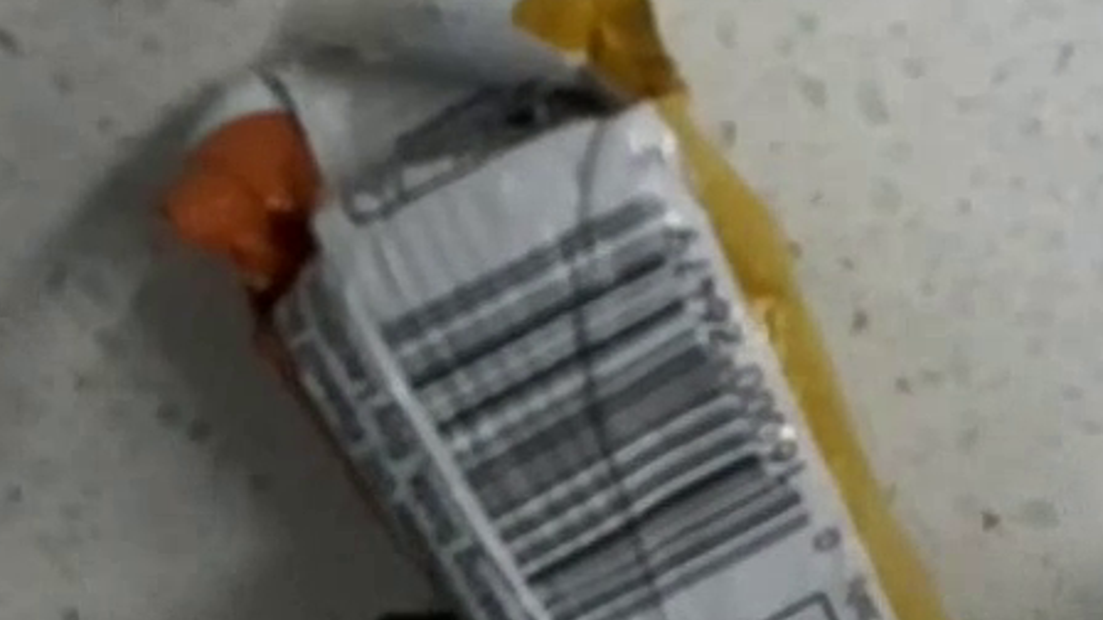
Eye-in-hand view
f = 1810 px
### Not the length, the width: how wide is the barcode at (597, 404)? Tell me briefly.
2.5 cm or so.

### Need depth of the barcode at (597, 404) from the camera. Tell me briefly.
Roughly 14.8 cm.

